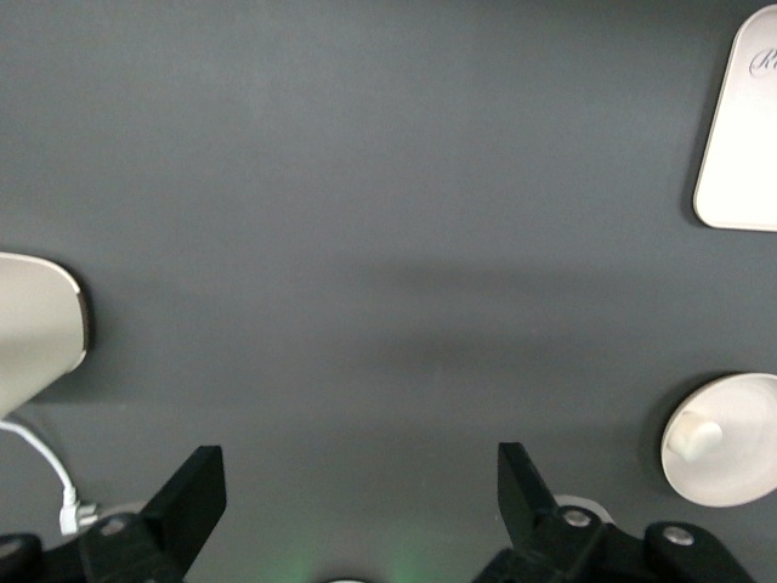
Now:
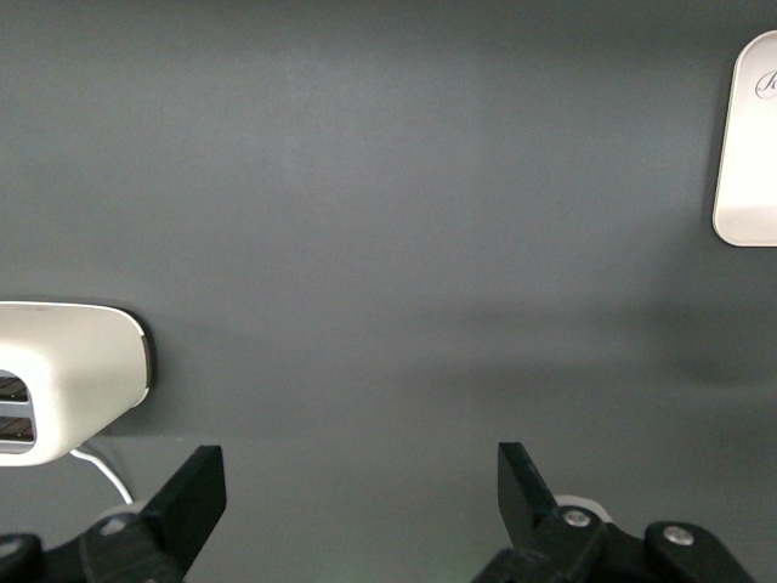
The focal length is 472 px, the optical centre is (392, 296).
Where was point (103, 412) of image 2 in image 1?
[32, 379]
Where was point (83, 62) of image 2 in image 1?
out of view
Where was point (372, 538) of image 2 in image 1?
[330, 508]
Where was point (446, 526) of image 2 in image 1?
[407, 495]
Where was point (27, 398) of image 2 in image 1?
out of view
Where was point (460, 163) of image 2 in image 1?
[448, 119]
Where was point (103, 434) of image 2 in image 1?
[32, 401]
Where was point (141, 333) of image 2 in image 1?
[76, 289]
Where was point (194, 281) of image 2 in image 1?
[141, 232]
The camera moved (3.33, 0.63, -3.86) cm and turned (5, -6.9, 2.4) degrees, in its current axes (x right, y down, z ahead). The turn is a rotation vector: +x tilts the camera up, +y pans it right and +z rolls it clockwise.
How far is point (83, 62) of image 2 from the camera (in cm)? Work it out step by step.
Same point in image 1: out of view, so can't triangulate
Depth by eye ~ 53.0 cm
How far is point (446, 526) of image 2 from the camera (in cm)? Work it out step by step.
Same point in image 1: (407, 495)
Lens distortion: small
With the camera's turn undone = (407, 495) rotated by (-5, 6.9, -2.4) degrees = (476, 546)
Shift in x = 476 - 446 = 30 px
Pixels from centre = 476 - 392 = 84 px
Depth = (focal length * move right - pixels from centre * move ahead) / shift = (472 * 3.33 - 84 * (-3.86)) / 30 = (1571.76 - (-324.24)) / 30 = 1896 / 30 = 63.2 cm
